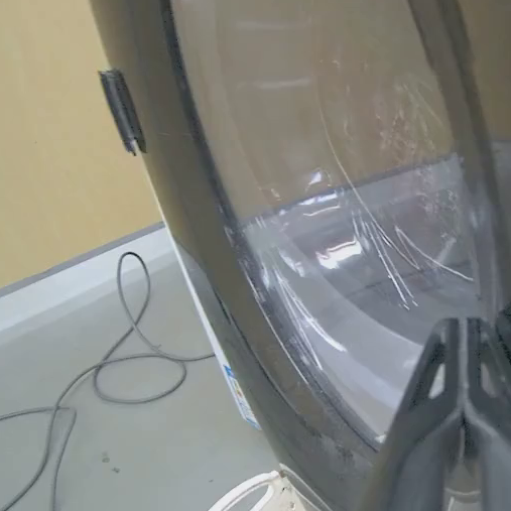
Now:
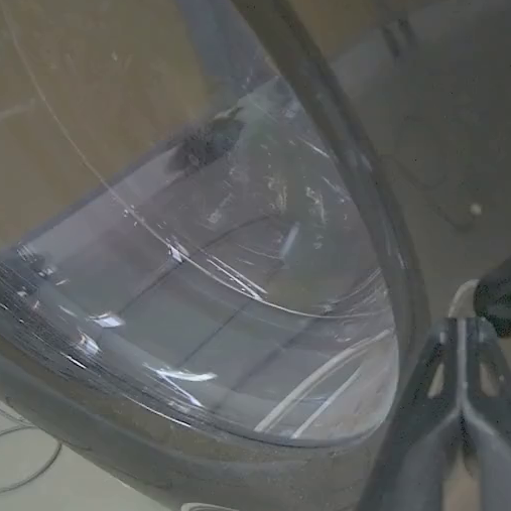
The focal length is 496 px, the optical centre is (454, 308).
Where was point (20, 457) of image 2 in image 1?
[148, 379]
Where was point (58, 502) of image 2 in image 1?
[178, 422]
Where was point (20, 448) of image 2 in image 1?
[149, 371]
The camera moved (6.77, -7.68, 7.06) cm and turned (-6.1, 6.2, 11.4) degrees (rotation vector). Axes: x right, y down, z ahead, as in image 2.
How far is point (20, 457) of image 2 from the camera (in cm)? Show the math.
Same point in image 1: (148, 379)
Lens distortion: too large to triangulate
Depth ≈ 69.7 cm
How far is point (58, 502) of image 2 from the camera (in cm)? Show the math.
Same point in image 1: (178, 422)
Lens distortion: too large to triangulate
Depth ≈ 64.0 cm
